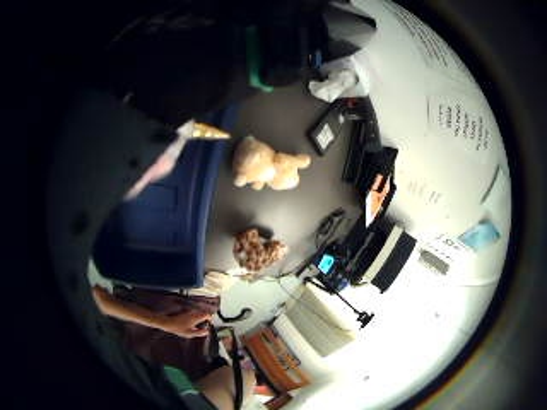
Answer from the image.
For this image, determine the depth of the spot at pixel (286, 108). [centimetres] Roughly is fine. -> 26 centimetres
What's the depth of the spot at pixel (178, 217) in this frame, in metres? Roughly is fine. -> 0.21 metres
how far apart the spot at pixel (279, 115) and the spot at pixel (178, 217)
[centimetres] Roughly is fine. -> 30 centimetres
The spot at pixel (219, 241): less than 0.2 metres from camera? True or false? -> false
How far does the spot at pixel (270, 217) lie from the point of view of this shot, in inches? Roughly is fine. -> 13 inches
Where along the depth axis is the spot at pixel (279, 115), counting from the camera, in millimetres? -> 259 millimetres
